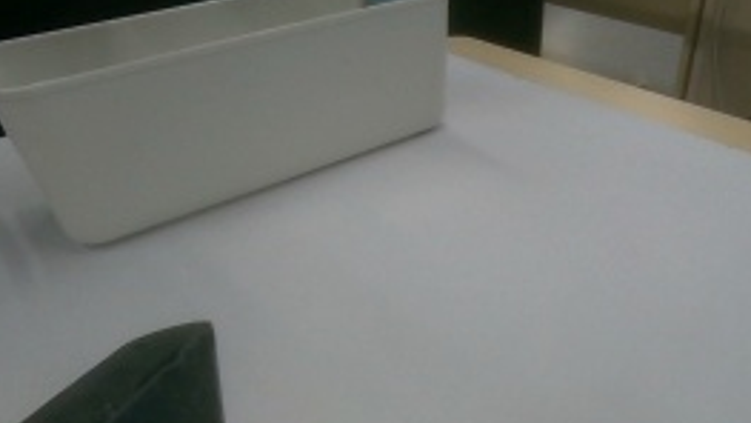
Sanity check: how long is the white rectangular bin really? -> Somewhere around 25.7 cm.
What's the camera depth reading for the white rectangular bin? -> It's about 33.5 cm away.
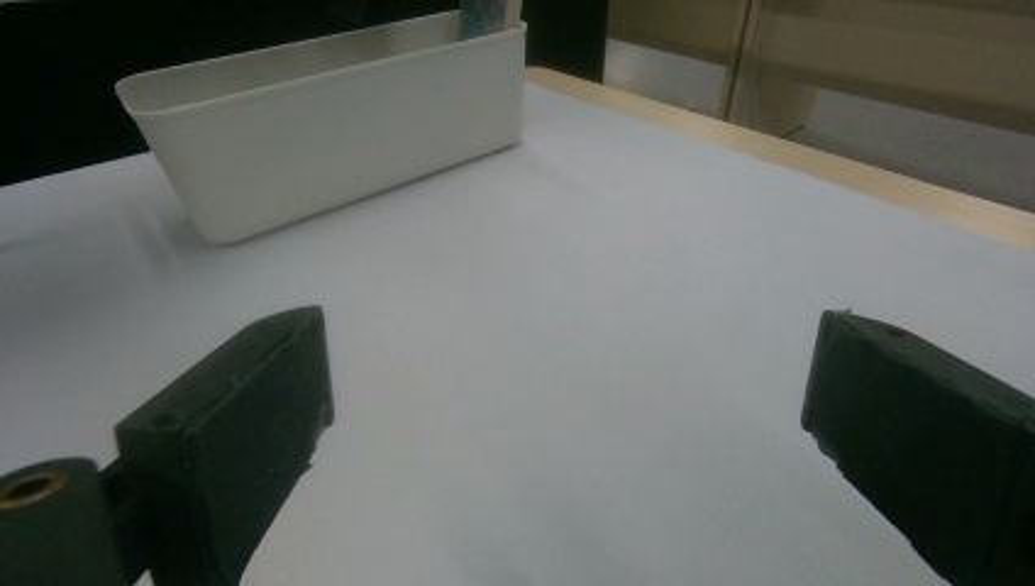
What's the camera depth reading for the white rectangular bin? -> It's about 33.5 cm away.
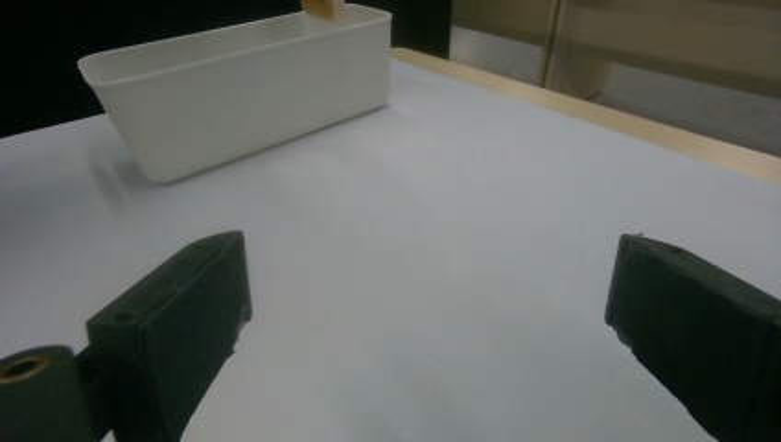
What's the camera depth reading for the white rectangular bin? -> It's about 33.2 cm away.
